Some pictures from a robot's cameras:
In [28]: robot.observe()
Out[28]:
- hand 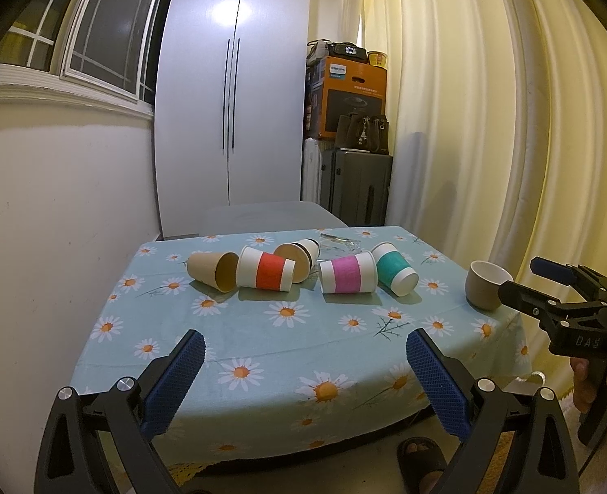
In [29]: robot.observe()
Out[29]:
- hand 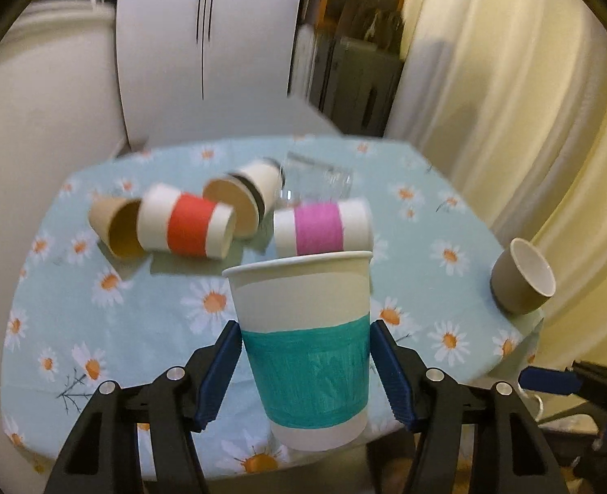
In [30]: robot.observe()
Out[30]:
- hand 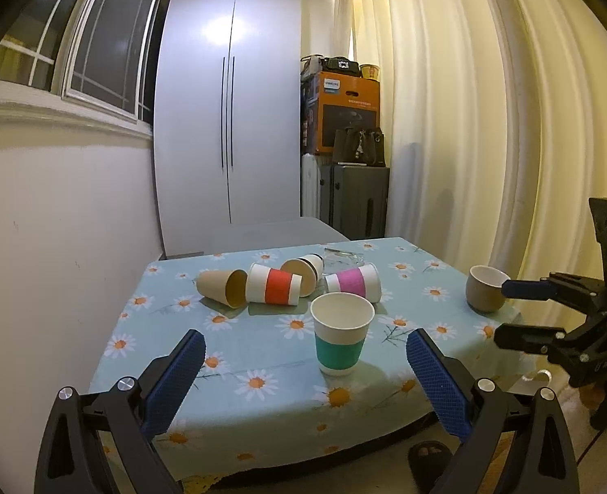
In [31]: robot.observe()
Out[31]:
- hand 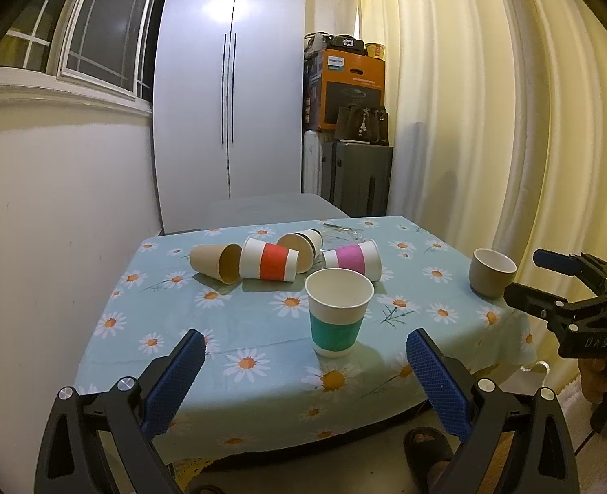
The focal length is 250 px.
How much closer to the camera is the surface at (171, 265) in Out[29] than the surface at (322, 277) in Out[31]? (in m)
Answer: 0.044 m
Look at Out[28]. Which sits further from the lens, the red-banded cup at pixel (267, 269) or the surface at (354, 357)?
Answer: The red-banded cup at pixel (267, 269)
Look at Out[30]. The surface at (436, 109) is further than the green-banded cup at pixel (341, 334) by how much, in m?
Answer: About 0.709 m
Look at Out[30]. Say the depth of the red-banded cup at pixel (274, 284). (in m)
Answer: About 0.422 m
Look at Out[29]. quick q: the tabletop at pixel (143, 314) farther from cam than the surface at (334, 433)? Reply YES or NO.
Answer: YES
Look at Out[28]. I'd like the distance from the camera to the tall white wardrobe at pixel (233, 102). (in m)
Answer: About 1.394 m
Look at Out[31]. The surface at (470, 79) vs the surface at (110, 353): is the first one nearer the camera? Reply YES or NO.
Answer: NO
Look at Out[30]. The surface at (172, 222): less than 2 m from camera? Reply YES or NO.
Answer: YES
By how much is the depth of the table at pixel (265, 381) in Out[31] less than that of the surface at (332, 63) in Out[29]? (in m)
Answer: 0.636 m
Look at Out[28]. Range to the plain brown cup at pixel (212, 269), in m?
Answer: About 0.390 m
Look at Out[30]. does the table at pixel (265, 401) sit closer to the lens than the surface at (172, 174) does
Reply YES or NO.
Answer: YES
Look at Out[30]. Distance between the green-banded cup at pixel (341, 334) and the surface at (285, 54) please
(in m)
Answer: About 1.840 m
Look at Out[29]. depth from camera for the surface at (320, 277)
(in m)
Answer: About 0.090 m
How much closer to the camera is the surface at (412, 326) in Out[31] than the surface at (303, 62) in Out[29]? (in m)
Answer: 0.780 m
